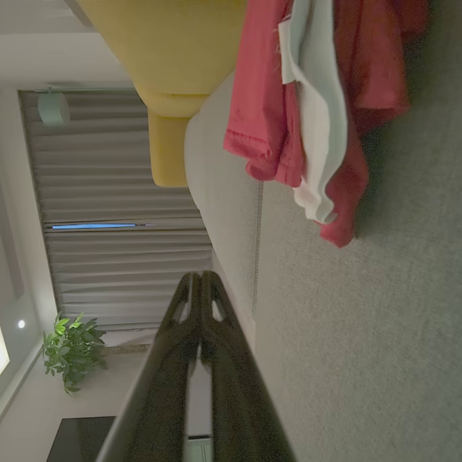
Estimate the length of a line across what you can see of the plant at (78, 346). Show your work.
True size ≈ 74.1 cm
Edges: (45, 373), (98, 330)
Size in pixels = √((98 - 45)² + (373 - 330)²) = 68 px
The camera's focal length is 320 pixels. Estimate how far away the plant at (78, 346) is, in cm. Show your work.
Depth = focal length × true size / size in pixels = 320 × 74.1 / 68 = 348.7 cm
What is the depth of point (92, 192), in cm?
363.8
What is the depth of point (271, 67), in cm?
15.5
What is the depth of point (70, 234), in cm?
378.6
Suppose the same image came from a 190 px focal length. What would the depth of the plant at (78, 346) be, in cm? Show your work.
Depth = focal length × true size / size in pixels = 190 × 74.1 / 68 = 207.0 cm
